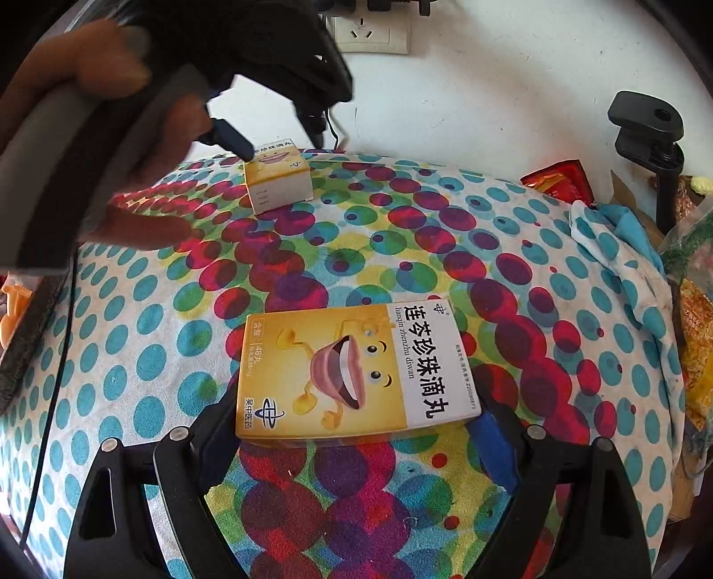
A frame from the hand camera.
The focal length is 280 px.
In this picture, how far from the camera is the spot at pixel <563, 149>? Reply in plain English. The distance from the camera to the spot at pixel <563, 149> is 187 millimeters.
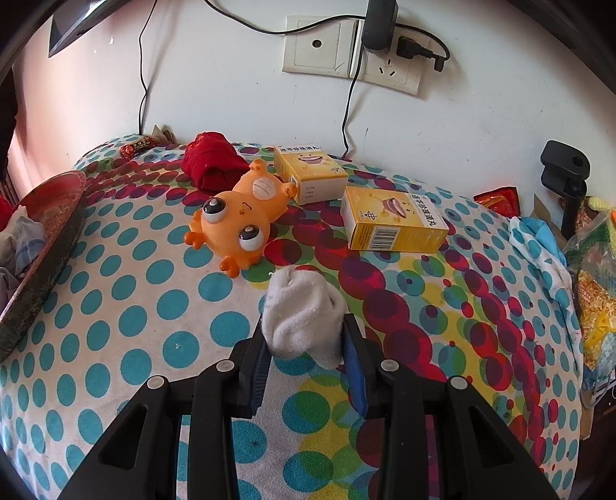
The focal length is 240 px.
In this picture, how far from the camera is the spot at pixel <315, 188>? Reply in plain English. The distance from the camera to the spot at pixel <315, 188> is 212 millimeters.
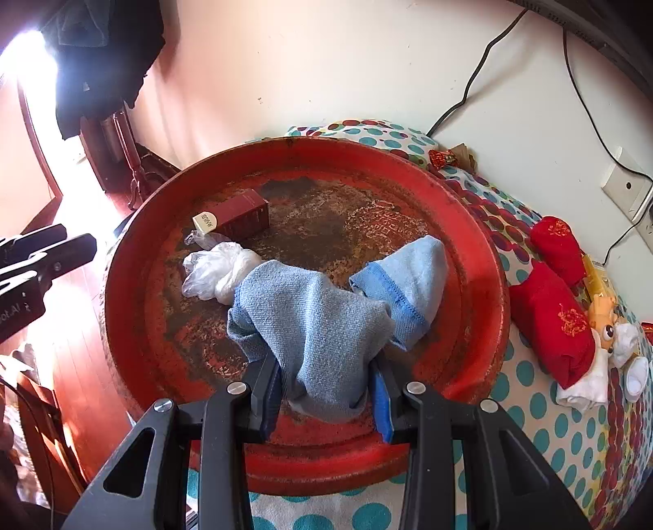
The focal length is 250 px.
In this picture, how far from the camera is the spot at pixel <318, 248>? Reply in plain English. The distance from the camera to the spot at pixel <318, 248> is 214 millimeters.
